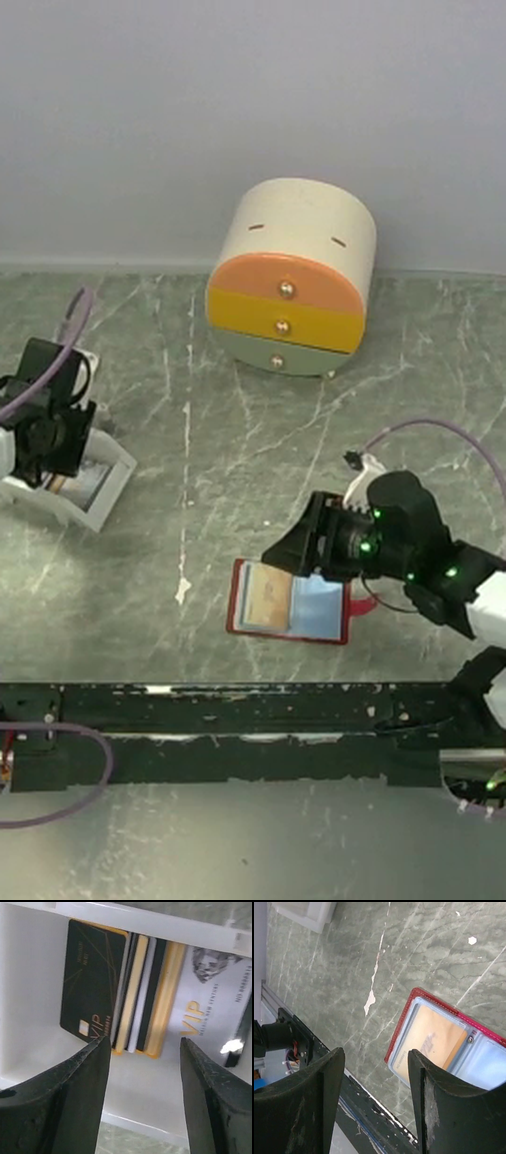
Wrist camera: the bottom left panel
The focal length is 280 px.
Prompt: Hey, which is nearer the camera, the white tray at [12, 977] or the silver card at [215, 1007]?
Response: white tray

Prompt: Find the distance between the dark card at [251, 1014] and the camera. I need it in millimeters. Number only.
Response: 194

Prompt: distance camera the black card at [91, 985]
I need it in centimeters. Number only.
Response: 20.1

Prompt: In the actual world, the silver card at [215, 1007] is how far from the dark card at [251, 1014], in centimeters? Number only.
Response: 2.6

